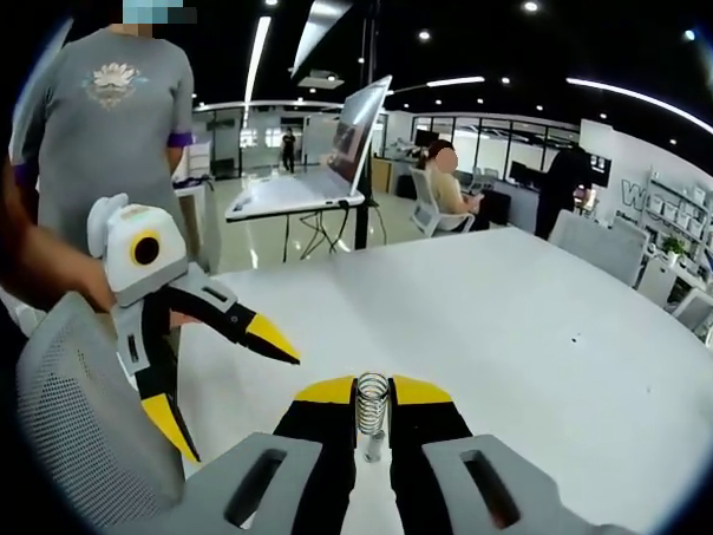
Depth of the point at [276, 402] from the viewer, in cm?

24.1 centimetres.

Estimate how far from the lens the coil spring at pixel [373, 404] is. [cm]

10.9 centimetres.

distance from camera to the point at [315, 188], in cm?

52.5 centimetres.

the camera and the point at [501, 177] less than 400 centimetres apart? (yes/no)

No.

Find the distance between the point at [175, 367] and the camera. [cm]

25.5 centimetres.

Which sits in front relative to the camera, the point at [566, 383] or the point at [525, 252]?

The point at [566, 383].

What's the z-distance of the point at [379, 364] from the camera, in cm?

30.4 centimetres.

